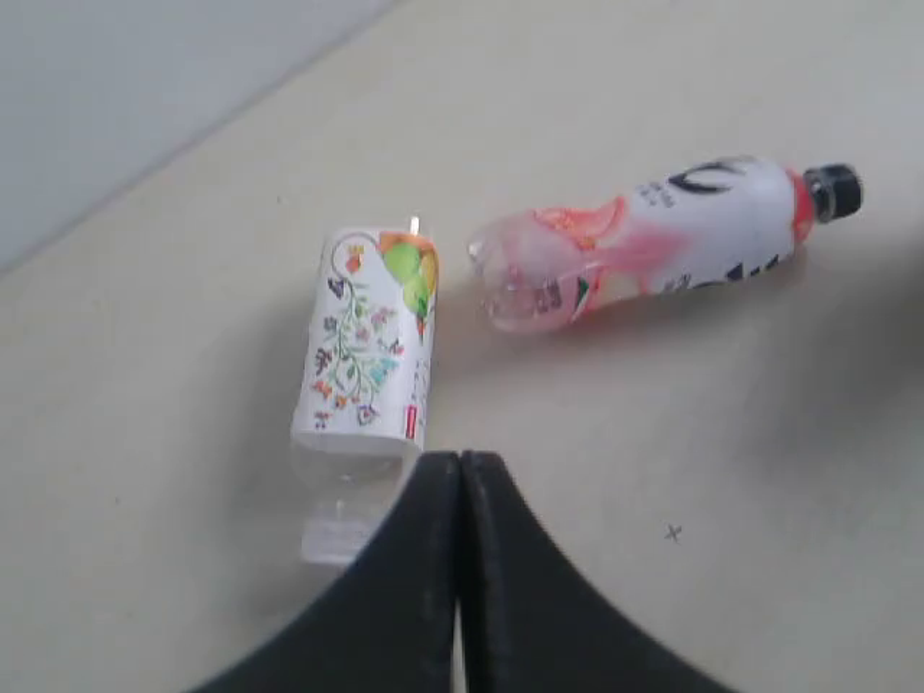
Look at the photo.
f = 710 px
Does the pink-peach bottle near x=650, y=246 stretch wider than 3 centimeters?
Yes.
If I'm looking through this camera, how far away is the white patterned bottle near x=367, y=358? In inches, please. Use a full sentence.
From the lens, the white patterned bottle near x=367, y=358 is about 13.4 inches away.
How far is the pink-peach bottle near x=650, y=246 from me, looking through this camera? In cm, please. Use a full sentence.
The pink-peach bottle near x=650, y=246 is at a depth of 35.7 centimeters.
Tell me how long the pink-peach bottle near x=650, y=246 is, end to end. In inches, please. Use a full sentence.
The actual length of the pink-peach bottle near x=650, y=246 is close to 8.1 inches.
